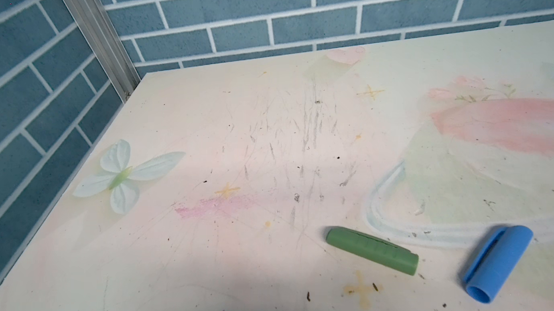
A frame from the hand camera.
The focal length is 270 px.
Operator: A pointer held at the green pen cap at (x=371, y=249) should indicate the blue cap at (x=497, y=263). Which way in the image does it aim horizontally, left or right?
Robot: right
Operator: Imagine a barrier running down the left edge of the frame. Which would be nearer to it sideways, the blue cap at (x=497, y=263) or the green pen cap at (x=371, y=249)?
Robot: the green pen cap
